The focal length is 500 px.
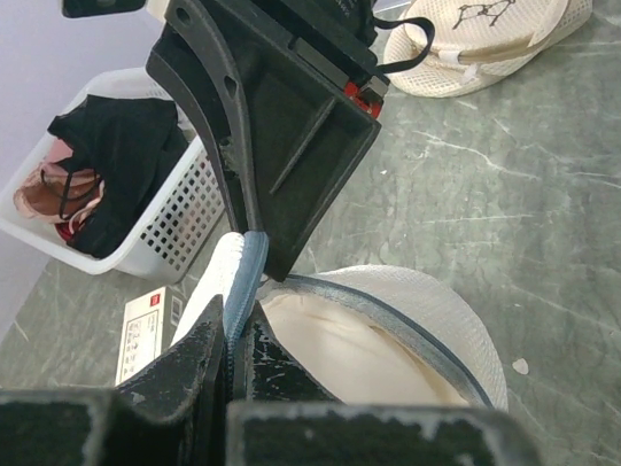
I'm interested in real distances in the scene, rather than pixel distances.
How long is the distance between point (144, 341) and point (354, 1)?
34.9 centimetres

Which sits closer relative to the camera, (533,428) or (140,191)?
(533,428)

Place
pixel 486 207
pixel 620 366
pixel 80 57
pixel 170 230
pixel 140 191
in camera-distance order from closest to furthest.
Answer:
pixel 620 366 < pixel 486 207 < pixel 170 230 < pixel 140 191 < pixel 80 57

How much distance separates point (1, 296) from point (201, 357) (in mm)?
681

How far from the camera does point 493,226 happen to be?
1.290ft

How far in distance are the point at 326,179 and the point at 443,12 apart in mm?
389

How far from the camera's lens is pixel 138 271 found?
1.527 feet

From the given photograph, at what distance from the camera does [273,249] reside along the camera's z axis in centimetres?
20.3

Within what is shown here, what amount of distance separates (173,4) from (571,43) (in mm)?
396

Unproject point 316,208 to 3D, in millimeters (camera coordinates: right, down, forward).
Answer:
(2, -10, 214)

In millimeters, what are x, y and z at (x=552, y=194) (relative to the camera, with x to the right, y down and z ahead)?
(178, -28, 387)

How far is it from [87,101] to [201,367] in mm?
616

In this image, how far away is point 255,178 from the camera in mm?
203

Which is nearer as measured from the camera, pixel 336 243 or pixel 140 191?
pixel 336 243

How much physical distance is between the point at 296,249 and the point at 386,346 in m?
0.05

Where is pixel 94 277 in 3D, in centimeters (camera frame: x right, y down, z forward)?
(-27.7, 5.7, 60.9)

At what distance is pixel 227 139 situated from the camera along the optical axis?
219mm

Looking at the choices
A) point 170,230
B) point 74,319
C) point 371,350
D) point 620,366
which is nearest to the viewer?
point 371,350

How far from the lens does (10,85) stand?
25.64 inches

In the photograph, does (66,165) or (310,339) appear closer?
(310,339)

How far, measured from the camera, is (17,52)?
659 mm

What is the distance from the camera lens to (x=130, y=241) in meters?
0.43

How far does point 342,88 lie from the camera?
0.694ft
